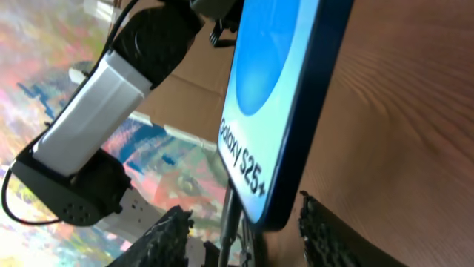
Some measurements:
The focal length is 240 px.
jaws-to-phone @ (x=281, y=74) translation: 1cm to the right, then 6cm up, then 0cm back
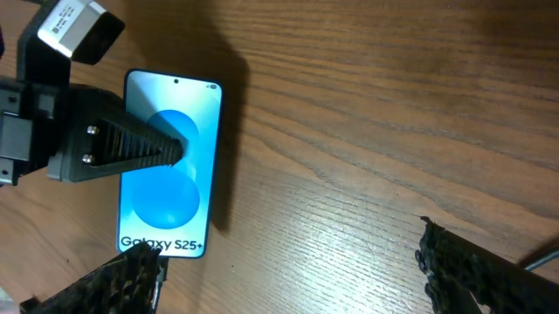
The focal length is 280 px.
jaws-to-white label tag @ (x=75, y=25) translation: 13cm to the left, then 7cm up, then 12cm forward
